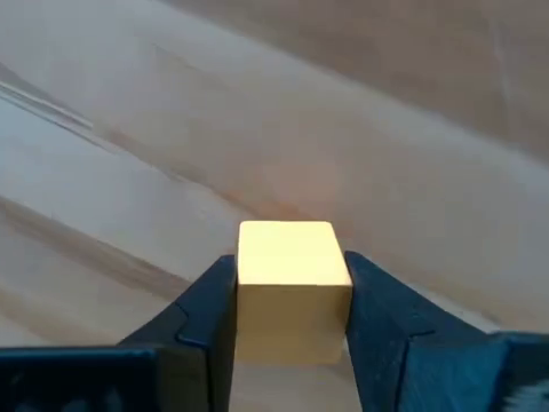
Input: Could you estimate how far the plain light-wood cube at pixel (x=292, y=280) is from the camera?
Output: 9.2 cm
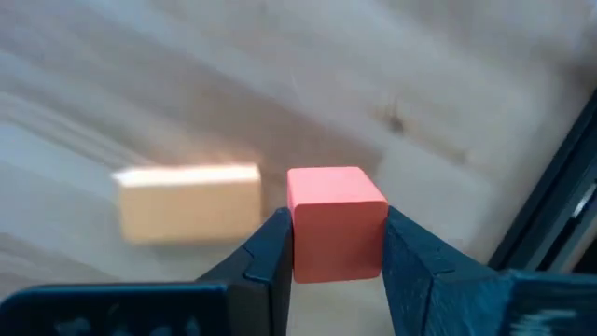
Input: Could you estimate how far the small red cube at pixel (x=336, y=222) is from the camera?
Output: 9.4 cm
